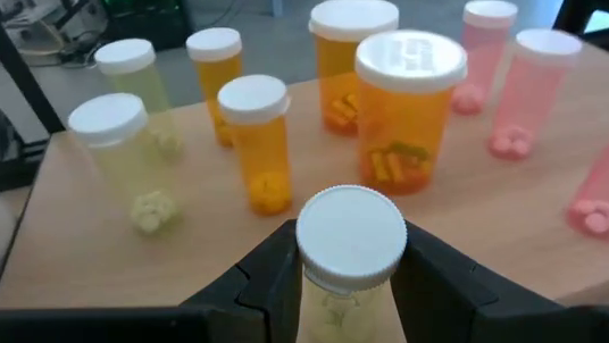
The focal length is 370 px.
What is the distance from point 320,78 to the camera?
0.687 ft

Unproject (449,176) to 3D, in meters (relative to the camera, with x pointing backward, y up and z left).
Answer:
(-0.193, -0.003, -0.076)

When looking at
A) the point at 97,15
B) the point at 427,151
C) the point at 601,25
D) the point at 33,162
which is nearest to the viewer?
the point at 427,151

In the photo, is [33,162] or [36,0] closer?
[33,162]

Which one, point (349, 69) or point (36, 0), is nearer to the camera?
point (349, 69)

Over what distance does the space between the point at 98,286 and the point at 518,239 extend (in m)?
0.184

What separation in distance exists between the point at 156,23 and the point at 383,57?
272.9 cm

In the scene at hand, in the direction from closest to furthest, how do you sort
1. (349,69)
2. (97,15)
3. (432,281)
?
(432,281), (349,69), (97,15)

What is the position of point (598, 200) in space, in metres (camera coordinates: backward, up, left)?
(-0.154, -0.012, -0.126)

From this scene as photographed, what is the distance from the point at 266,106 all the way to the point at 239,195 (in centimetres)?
6.7

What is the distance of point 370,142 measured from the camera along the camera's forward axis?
0.567ft

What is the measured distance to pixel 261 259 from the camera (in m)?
0.078

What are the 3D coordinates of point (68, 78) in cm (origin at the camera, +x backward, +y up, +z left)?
(-234.0, 58.9, 150.0)

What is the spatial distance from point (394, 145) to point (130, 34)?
2811mm

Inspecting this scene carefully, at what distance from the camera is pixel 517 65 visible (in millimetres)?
171

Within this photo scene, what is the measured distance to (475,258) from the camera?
6.15 inches

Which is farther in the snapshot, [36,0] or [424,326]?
[36,0]

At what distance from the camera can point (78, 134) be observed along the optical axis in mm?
129

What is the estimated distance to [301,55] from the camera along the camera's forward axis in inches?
90.07

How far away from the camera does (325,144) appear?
21.8 centimetres

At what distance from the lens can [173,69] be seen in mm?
2291

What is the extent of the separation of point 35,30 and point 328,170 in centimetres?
327.5
